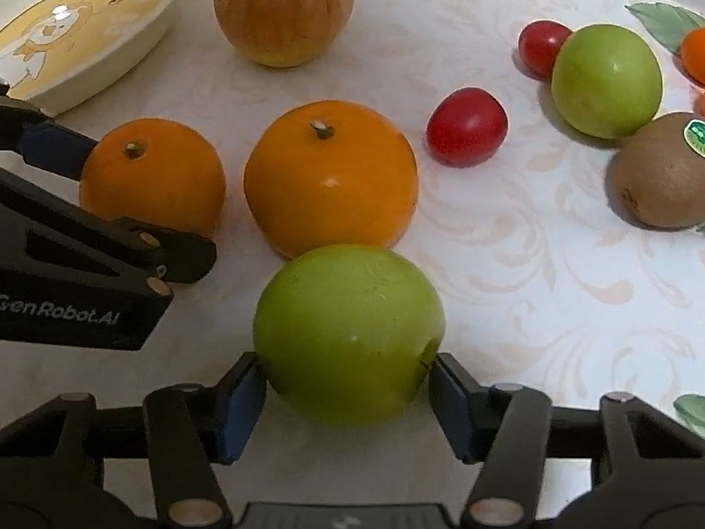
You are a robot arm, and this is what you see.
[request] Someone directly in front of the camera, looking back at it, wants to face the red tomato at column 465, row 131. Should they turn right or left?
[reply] left
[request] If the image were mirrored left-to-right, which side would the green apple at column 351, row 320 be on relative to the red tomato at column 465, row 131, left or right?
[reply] right
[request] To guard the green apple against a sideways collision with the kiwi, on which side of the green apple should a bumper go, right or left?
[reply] right
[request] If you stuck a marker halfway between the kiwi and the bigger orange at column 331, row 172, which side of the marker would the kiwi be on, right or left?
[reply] right
